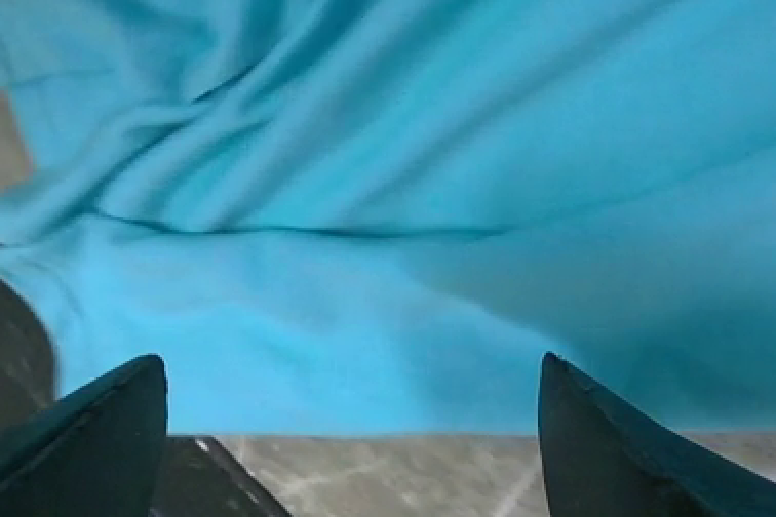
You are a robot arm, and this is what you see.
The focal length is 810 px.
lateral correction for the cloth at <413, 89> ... Right
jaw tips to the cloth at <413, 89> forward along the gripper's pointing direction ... 2.7 inches
